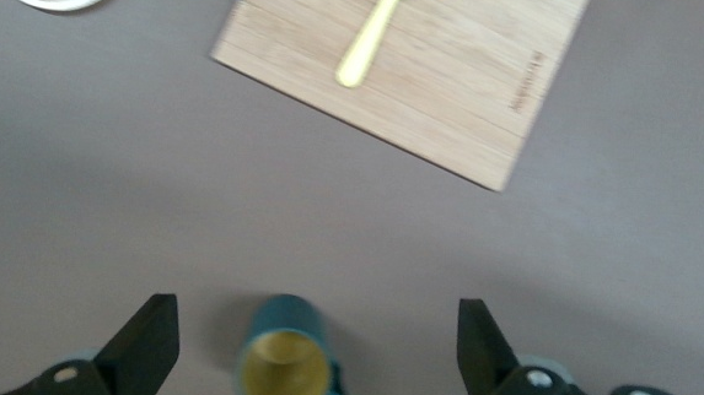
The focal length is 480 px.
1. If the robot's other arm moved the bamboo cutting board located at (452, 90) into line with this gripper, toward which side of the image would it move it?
left
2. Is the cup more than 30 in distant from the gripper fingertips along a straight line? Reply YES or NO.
NO
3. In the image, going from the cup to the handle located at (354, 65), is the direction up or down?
up
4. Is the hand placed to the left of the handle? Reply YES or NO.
YES
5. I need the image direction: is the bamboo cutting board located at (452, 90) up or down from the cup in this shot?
up
